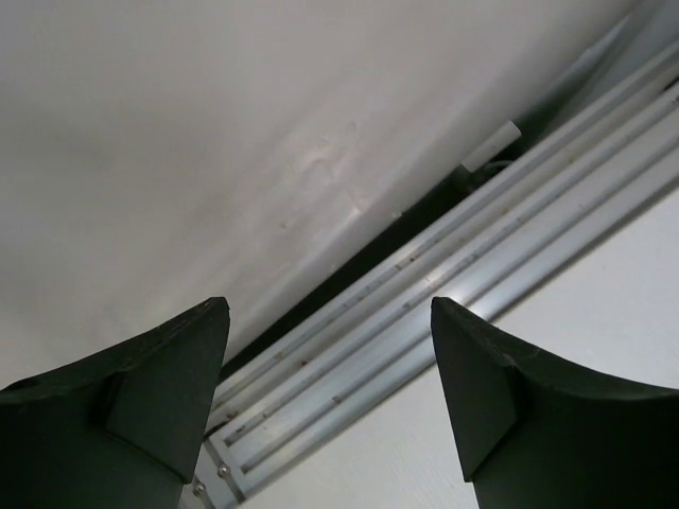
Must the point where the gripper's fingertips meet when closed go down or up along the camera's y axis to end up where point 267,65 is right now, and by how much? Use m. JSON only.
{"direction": "up", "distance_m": 0.159}

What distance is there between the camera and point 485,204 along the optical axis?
43.2cm

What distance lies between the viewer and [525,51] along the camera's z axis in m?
0.42

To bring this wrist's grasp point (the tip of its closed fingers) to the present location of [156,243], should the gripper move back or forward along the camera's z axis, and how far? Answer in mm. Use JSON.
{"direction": "forward", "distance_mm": 178}

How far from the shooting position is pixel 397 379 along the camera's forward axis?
0.39 m

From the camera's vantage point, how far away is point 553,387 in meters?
0.07

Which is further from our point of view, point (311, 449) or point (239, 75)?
point (311, 449)

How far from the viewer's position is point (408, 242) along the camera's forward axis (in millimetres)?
442

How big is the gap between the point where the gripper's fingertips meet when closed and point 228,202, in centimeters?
22.2

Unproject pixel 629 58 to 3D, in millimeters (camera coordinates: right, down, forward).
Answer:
(323, -227, 462)

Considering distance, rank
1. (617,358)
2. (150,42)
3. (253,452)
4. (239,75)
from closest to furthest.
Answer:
(150,42), (239,75), (617,358), (253,452)

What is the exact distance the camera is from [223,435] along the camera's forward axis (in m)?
0.40

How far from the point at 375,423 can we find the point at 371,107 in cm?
28.2

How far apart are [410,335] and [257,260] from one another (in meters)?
0.16

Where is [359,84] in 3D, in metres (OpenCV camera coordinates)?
(0.014, -0.148, 0.347)

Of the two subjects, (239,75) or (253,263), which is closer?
(239,75)

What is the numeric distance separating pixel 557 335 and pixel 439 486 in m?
0.17

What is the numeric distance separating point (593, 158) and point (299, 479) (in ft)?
1.36

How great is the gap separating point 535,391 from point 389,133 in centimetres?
35.2

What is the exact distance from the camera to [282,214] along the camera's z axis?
1.244ft

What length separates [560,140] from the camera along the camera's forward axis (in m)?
0.44

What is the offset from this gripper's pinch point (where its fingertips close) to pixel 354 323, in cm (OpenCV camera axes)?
(1.8, 4.8, 27.3)

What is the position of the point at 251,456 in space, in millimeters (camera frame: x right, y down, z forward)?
(-86, 185, 389)

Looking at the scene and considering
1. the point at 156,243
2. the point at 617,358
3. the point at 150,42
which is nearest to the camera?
the point at 150,42

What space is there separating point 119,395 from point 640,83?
0.54 metres

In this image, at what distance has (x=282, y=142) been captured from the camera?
33.9 centimetres

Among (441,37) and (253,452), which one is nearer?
(441,37)
